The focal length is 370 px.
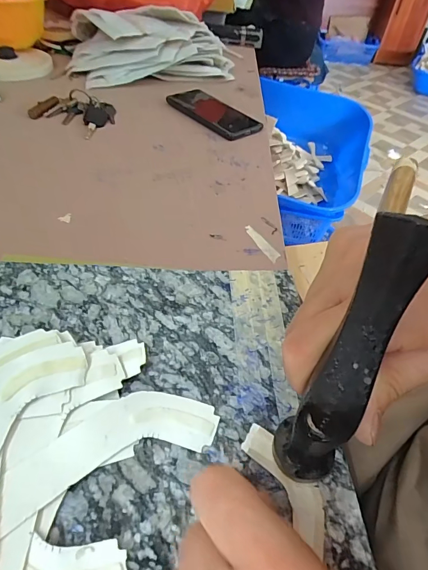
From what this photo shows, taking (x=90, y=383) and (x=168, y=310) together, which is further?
(x=168, y=310)

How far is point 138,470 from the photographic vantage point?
0.201 m

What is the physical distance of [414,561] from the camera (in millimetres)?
244

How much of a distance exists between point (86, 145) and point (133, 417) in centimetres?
42.7

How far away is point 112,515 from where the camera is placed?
7.32 inches

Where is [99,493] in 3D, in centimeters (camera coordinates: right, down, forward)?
(-6.0, 10.9, 19.2)

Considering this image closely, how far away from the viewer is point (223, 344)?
0.263m

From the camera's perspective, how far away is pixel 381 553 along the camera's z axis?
10.19 inches

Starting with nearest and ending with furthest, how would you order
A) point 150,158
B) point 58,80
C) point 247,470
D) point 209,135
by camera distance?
point 247,470 → point 150,158 → point 209,135 → point 58,80

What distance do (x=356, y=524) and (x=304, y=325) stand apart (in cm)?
11.7

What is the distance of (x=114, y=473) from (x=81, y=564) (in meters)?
0.041

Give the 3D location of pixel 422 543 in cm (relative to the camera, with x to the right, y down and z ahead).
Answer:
(14.0, 17.4, 24.7)

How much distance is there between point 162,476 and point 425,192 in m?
1.968

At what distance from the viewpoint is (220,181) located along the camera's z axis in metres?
0.472

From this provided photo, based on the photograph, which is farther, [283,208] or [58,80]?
[283,208]

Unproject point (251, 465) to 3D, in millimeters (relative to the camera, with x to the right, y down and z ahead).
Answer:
(22, 103, 209)

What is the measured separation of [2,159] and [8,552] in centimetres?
56.5

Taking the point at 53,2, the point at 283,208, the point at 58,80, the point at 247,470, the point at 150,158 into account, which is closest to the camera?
the point at 247,470

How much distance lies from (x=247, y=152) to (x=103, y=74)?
34.7cm

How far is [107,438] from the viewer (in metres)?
0.203

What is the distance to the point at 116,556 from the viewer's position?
0.172m

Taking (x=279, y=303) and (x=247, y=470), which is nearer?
(x=247, y=470)

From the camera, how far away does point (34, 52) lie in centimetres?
70.7
